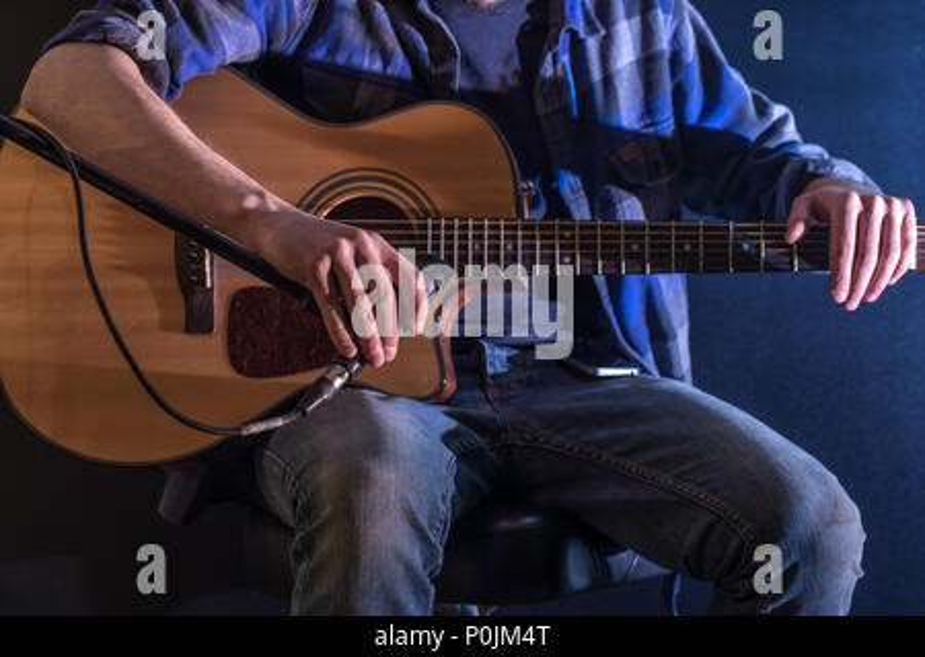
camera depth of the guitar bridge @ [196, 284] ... 98.7 centimetres
